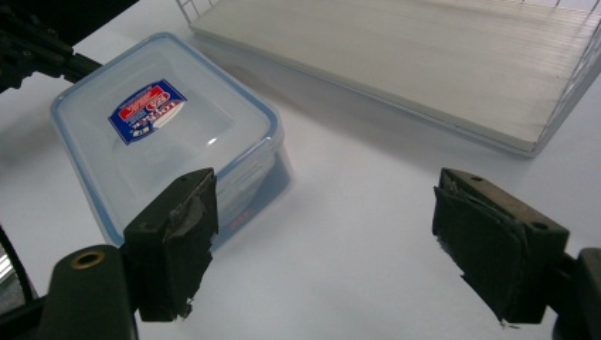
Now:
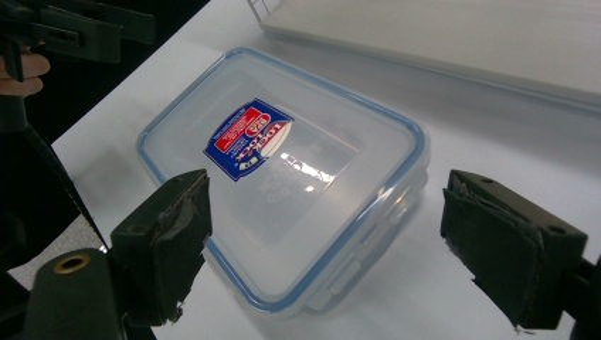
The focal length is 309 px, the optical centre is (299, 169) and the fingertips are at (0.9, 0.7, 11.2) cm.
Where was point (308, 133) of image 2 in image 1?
[194, 112]
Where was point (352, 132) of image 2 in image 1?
[227, 114]
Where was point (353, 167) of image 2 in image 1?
[219, 143]
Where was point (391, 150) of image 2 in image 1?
[252, 131]
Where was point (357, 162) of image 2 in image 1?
[223, 139]
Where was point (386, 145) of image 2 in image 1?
[248, 126]
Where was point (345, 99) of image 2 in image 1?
[230, 89]
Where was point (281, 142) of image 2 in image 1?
[171, 117]
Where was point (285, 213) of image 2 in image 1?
[159, 173]
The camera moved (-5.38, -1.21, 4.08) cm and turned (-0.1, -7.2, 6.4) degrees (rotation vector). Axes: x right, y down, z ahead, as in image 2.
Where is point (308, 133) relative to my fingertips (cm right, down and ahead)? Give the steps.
Same point in image 1: (194, 112)
Lens distortion: small
With the camera's turn undone = (194, 112) rotated by (0.1, 7.2, -6.4) degrees = (230, 123)
Parallax in x = 230 - 308 = -78 px
Pixels from centre = 230 - 299 = -69 px
Depth = (focal length * move right - pixels from centre * move ahead) / parallax = (309 * (-5.38) - (-69) * 4.08) / (-78) = (-1662.42 - (-281.52)) / (-78) = -1380.9 / (-78) = 17.7 cm
Right of the camera = (x - centre x) * depth / focal length = (308 - 299) * 17.7 / 309 = 0.5 cm
Down from the camera = (y - centre y) * depth / focal length = (133 - 169) * 17.7 / 309 = -2.1 cm
From the fingertips = (right, down, depth) - fingertips = (0.5, -2.1, 17.7) - (0.9, 0.7, 11.2) = (-0.4, -2.8, 6.5) cm
Between the fingers? no
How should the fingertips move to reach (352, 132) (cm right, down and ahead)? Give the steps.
Same point in image 1: (227, 114)
Lens distortion: small
With the camera's turn undone = (227, 114) rotated by (0.1, 7.2, -6.4) degrees = (261, 121)
Parallax in x = 261 - 352 = -91 px
Pixels from centre = 261 - 299 = -38 px
Depth = (focal length * move right - pixels from centre * move ahead) / parallax = (309 * (-5.38) - (-38) * 4.08) / (-91) = (-1662.42 - (-155.04)) / (-91) = -1507.38 / (-91) = 16.6 cm
Right of the camera = (x - centre x) * depth / focal length = (352 - 299) * 16.6 / 309 = 2.8 cm
Down from the camera = (y - centre y) * depth / focal length = (132 - 169) * 16.6 / 309 = -2.0 cm
From the fingertips = (right, down, depth) - fingertips = (2.8, -2.0, 16.6) - (0.9, 0.7, 11.2) = (1.9, -2.7, 5.4) cm
Between the fingers? no
